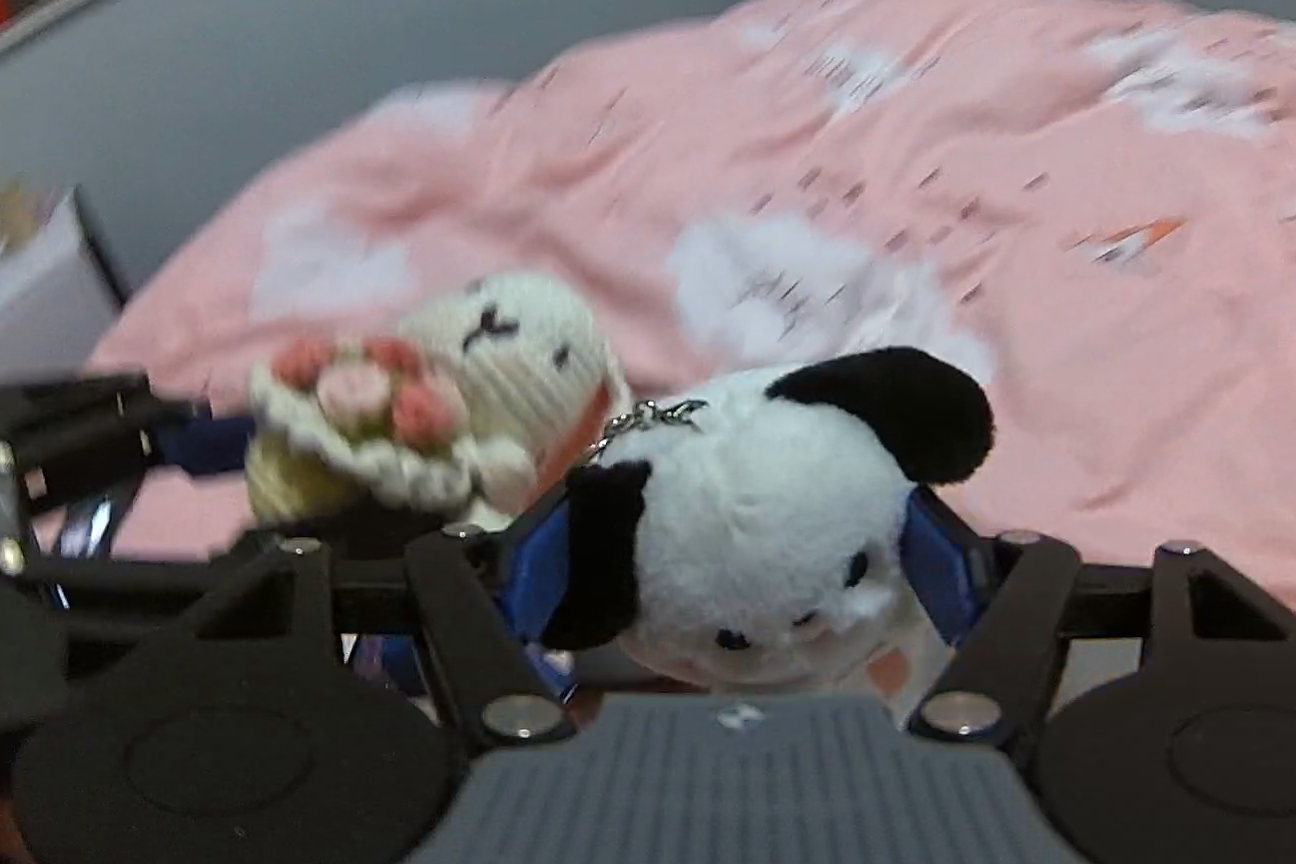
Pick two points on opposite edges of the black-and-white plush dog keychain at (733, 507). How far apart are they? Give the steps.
Physical size: about 5.6 cm
Opposite edges: (567, 483), (901, 532)
Size in pixels = sqrt((901 - 567)^2 + (532 - 483)^2) = 338 px
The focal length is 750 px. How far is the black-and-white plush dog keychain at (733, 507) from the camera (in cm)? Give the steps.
Depth = focal length * physical size / size in pixels = 750 * 5.6 / 338 = 12.4 cm
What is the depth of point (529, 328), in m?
0.19
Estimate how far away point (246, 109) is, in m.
1.16
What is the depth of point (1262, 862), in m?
0.03
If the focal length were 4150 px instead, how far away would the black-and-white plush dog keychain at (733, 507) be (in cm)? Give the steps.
Depth = focal length * physical size / size in pixels = 4150 * 5.6 / 338 = 68.8 cm
